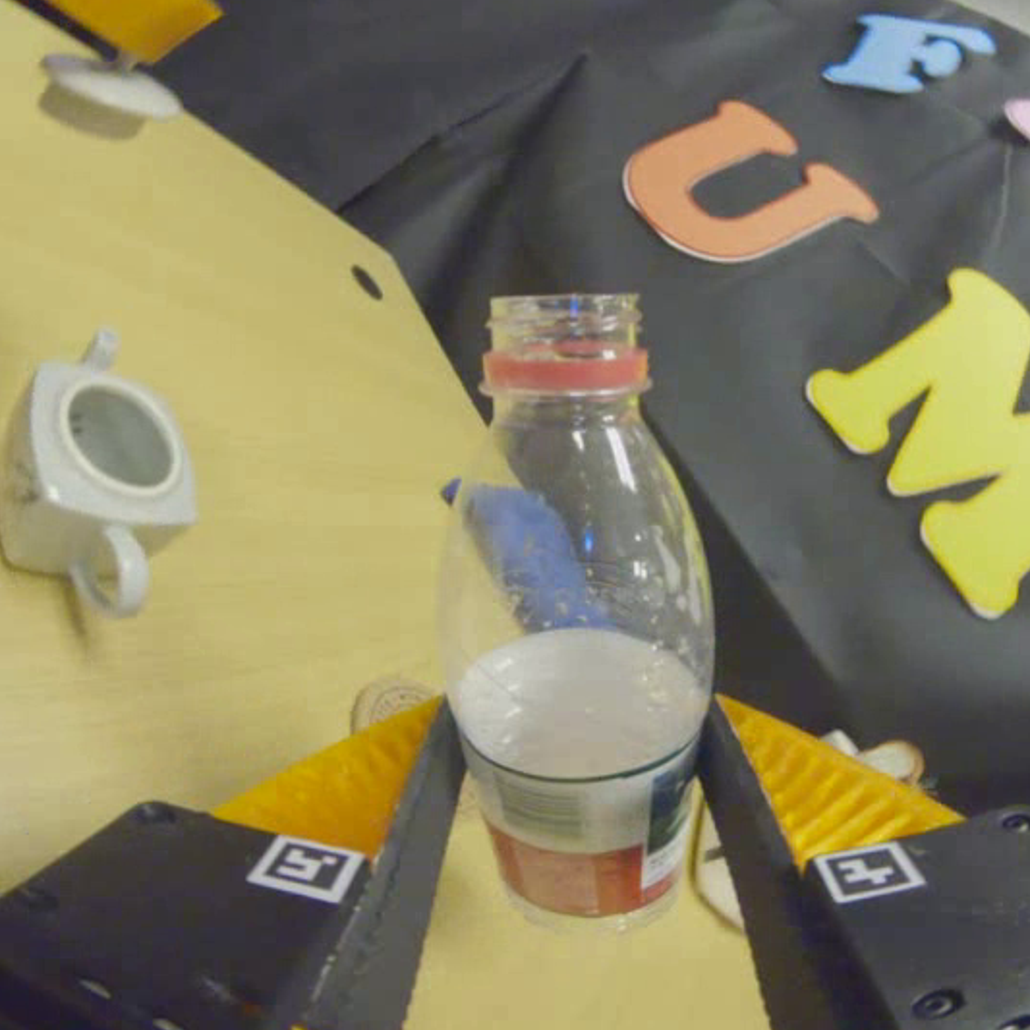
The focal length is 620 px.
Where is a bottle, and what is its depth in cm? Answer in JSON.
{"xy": [572, 569], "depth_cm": 10.8}
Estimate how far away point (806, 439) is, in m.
0.67
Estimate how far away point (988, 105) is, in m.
0.82
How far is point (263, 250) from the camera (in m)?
0.58
